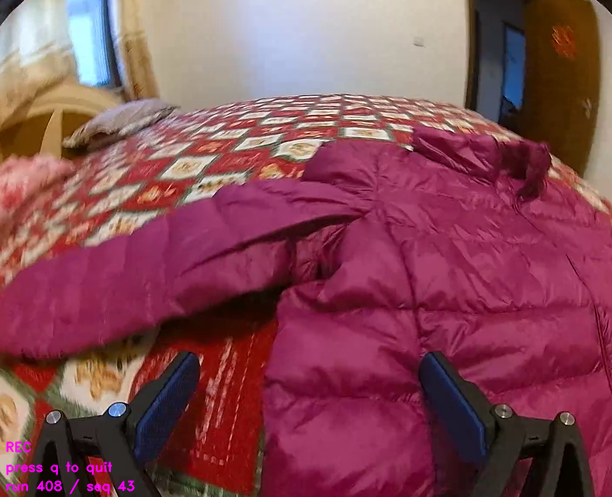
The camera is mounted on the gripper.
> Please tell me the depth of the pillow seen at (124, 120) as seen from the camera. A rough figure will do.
Roughly 92 centimetres.
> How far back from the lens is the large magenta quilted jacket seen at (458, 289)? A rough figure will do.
Looks like 13 centimetres.
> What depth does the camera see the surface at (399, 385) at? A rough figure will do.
9 centimetres from the camera.
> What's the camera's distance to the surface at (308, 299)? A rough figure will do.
Roughly 12 centimetres.
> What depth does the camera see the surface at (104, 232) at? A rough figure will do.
I'd estimate 25 centimetres.
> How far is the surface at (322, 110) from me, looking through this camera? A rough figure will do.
Somewhere near 68 centimetres.
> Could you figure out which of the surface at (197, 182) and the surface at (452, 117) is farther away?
That's the surface at (452, 117).
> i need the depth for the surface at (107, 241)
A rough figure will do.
Its depth is about 19 centimetres.
